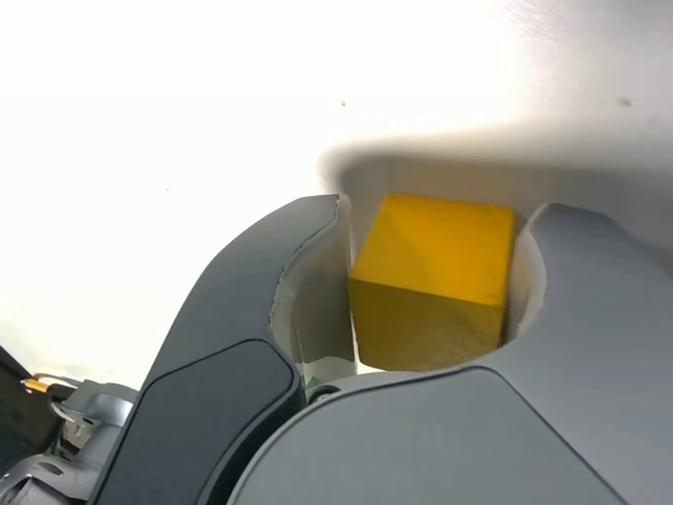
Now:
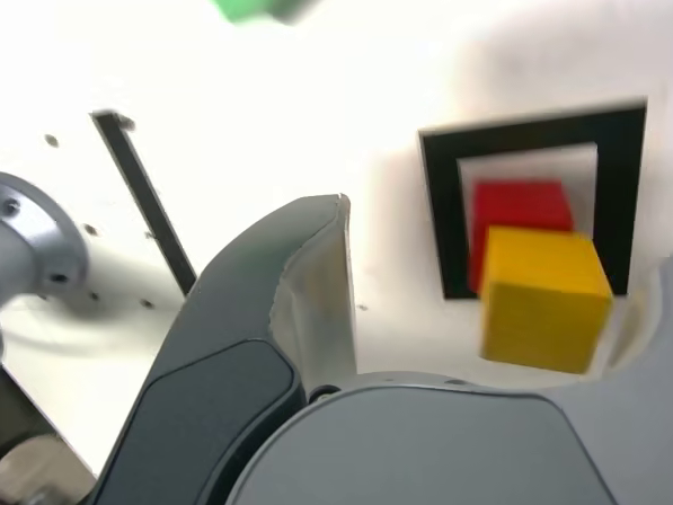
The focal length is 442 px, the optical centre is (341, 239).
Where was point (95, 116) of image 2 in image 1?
hidden
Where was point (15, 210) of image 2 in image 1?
hidden
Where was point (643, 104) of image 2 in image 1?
out of view
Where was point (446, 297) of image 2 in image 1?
out of view
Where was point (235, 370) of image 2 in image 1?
on the gripper
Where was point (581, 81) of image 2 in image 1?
out of view
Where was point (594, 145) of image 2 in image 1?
out of view
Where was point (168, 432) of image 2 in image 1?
on the gripper
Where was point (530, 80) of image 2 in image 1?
out of view
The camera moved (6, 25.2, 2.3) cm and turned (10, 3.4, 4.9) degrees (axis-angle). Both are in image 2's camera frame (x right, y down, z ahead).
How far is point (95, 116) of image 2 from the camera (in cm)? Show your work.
Same point in image 1: hidden, so can't triangulate
Estimated depth ≈ 26.3 cm
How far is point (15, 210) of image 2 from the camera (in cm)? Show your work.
Same point in image 1: hidden, so can't triangulate
Estimated depth ≈ 30.1 cm
